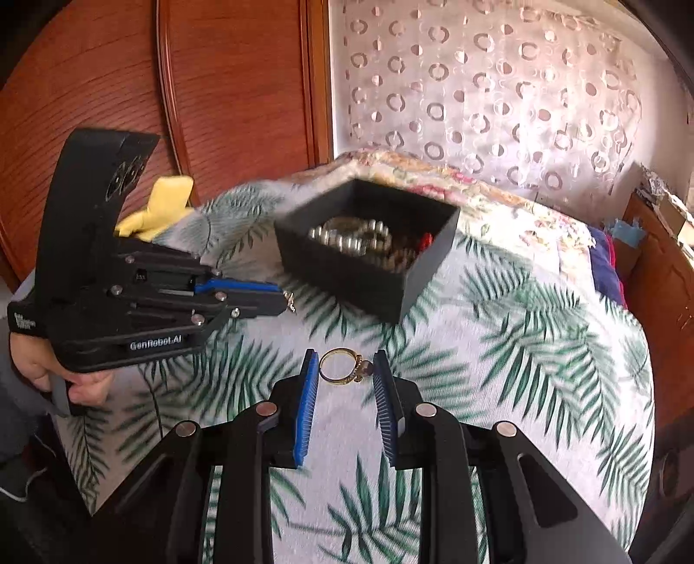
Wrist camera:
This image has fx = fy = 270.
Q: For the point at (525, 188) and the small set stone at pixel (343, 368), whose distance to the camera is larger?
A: the point at (525, 188)
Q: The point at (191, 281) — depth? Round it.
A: approximately 16 cm
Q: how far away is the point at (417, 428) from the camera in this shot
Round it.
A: approximately 7 cm
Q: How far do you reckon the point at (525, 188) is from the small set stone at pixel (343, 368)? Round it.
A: approximately 204 cm
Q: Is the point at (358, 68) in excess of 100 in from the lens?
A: no
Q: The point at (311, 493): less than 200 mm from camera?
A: yes
